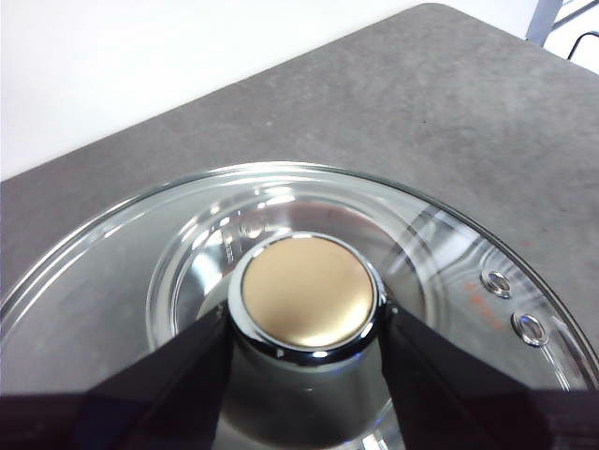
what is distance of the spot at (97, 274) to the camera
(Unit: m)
About 0.187m.
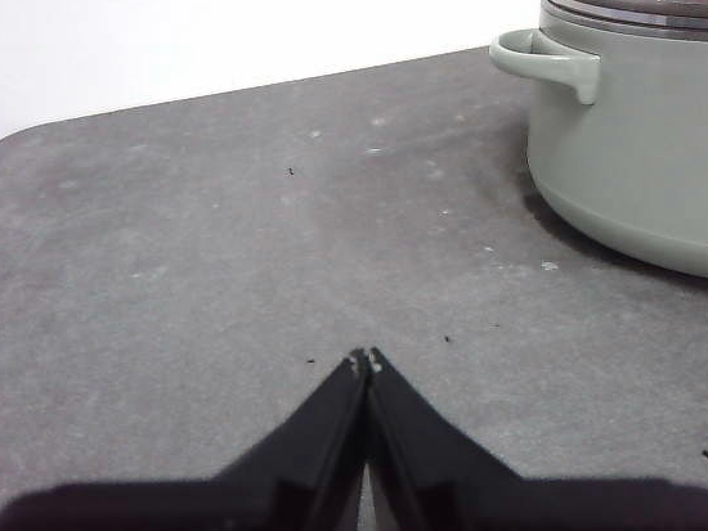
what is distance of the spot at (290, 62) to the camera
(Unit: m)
About 0.741m.
